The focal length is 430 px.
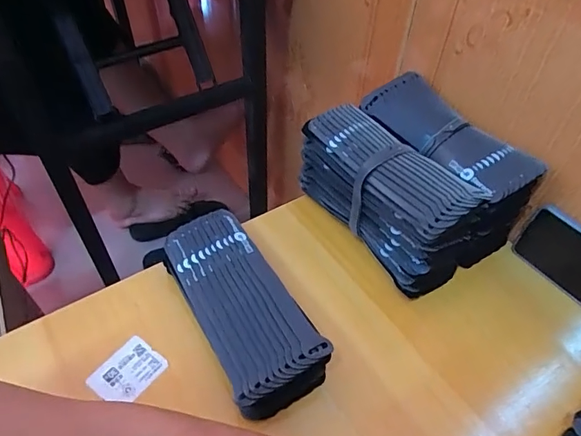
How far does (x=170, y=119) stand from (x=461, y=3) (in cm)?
45.4

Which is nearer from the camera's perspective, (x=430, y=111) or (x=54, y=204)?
(x=430, y=111)

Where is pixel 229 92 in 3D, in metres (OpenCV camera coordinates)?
(-0.105, -0.217, 0.752)

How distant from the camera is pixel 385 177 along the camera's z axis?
43.4 cm

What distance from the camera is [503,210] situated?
1.499ft

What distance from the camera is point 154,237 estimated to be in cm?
122.7

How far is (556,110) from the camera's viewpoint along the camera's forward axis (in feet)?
1.428

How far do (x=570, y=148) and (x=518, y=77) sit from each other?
0.091 meters

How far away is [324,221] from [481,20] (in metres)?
0.281

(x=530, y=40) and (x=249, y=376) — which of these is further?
(x=530, y=40)

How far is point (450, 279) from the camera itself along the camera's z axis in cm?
49.6

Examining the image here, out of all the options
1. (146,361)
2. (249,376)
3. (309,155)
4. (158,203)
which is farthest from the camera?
(158,203)

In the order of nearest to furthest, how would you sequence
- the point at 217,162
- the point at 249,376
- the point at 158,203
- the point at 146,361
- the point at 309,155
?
the point at 249,376 → the point at 146,361 → the point at 309,155 → the point at 158,203 → the point at 217,162

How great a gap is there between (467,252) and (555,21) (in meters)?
0.242

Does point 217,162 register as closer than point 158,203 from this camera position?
No

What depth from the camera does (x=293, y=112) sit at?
984 millimetres

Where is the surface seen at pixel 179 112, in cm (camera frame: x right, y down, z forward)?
(-18.1, -17.2, 70.6)

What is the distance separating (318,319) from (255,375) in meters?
0.123

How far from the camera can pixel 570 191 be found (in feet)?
1.475

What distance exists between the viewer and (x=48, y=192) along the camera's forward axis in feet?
4.118

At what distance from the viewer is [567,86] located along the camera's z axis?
0.417 meters

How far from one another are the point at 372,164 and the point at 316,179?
10.1 centimetres

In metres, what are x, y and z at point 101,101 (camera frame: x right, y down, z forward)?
(-0.272, -0.167, 0.623)
